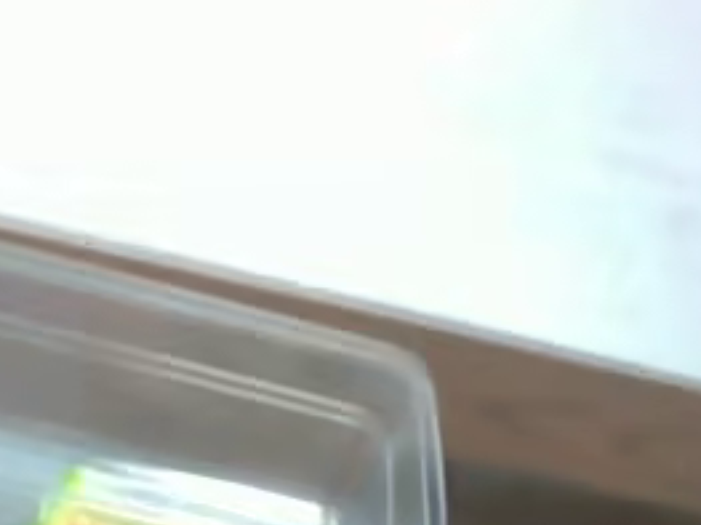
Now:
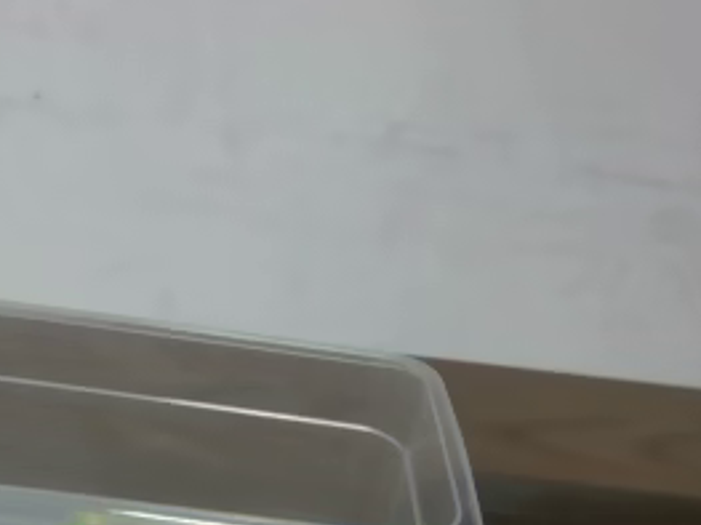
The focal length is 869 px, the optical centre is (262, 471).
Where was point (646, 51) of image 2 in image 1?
[682, 49]
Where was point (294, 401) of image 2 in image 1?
[289, 379]
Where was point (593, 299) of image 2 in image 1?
[592, 287]
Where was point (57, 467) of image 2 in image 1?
[55, 410]
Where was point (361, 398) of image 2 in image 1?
[352, 385]
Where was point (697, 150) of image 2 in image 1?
out of view
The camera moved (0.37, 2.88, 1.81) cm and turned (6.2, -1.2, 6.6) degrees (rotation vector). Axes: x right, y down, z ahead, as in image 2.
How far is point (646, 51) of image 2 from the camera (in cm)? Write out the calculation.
Same point in image 1: (682, 49)
Lens distortion: small
Corrected for the turn = (682, 49) rotated by (-6.2, 1.2, -6.6) degrees = (640, 112)
Shift in y = 112 − 51 = 61 px
Pixels from centre = 112 − 471 = -359 px
Depth = (focal length × move down − pixels from centre × move ahead) / shift = (869 × 2.88 − (-359) × 1.81) / 61 = (2502.72 − (-649.79)) / 61 = 3152.51 / 61 = 51.7 cm
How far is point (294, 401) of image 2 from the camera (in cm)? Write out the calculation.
Same point in image 1: (289, 379)
Lens distortion: small
Corrected for the turn = (289, 379) rotated by (-6.2, 1.2, -6.6) degrees = (302, 470)
Shift in y = 470 − 401 = 69 px
Pixels from centre = 470 − 471 = -1 px
Depth = (focal length × move down − pixels from centre × move ahead) / shift = (869 × 2.88 − (-1) × 1.81) / 69 = (2502.72 − (-1.81)) / 69 = 2504.53 / 69 = 36.3 cm
